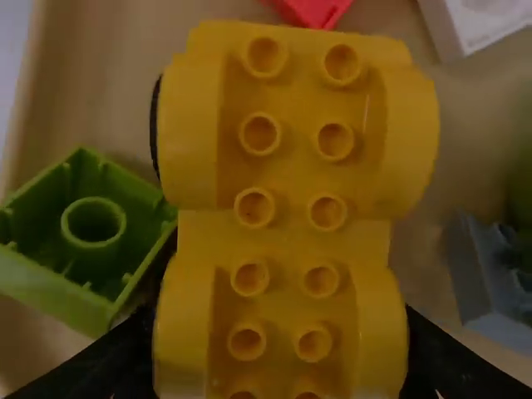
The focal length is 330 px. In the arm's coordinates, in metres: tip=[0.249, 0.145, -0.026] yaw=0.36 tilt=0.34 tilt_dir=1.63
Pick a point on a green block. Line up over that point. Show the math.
Green block: pixel (51, 291)
Going straight down, the gripper lands at: (274, 320)
Gap right in the picture: about -0.053 m
Gap up in the picture: about 0.017 m
Picture right, in the arm's axes = (cos(yaw), sin(yaw)) = (cos(0.36), sin(0.36)) = (0.936, 0.352)
Picture up, in the arm's axes = (-sin(yaw), cos(yaw)) = (-0.352, 0.936)
Move = gap right * picture right + gap up * picture up = -0.053 * (0.936, 0.352) + 0.017 * (-0.352, 0.936) = (-0.056, -0.003) m
Target = tip + move = (0.249, 0.145) + (-0.056, -0.003) = (0.193, 0.142) m
Distance to move = sqrt((-0.056)^2 + (-0.003)^2) = 0.056 m
Already lined up (within 0.02 m)? 0.056 >= 0.02, so no
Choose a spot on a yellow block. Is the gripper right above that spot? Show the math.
Yellow block: pixel (290, 179)
Going straight down, the gripper lands at: (274, 320)
Gap right in the picture: about 0.001 m
Gap up in the picture: about 0.042 m
Picture right, in the arm's axes = (cos(yaw), sin(yaw)) = (cos(0.36), sin(0.36)) = (0.936, 0.352)
Picture up, in the arm's axes = (-sin(yaw), cos(yaw)) = (-0.352, 0.936)
Move = gap right * picture right + gap up * picture up = 0.001 * (0.936, 0.352) + 0.042 * (-0.352, 0.936) = (-0.014, 0.040) m
Target = tip + move = (0.249, 0.145) + (-0.014, 0.040) = (0.235, 0.185) m
Distance to move = sqrt((-0.014)^2 + 0.040^2) = 0.042 m
Lined up (within 0.02 m)? 0.042 >= 0.02, so no
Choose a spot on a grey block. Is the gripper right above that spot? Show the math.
Grey block: pixel (486, 282)
Going straight down, the gripper lands at: (274, 320)
Gap right in the picture: about 0.051 m
Gap up in the picture: about 0.016 m
Picture right, in the arm's axes = (cos(yaw), sin(yaw)) = (cos(0.36), sin(0.36)) = (0.936, 0.352)
Picture up, in the arm's axes = (-sin(yaw), cos(yaw)) = (-0.352, 0.936)
Move = gap right * picture right + gap up * picture up = 0.051 * (0.936, 0.352) + 0.016 * (-0.352, 0.936) = (0.042, 0.033) m
Target = tip + move = (0.249, 0.145) + (0.042, 0.033) = (0.291, 0.178) m
Distance to move = sqrt(0.042^2 + 0.033^2) = 0.053 m
Lined up (within 0.02 m)? 0.053 >= 0.02, so no
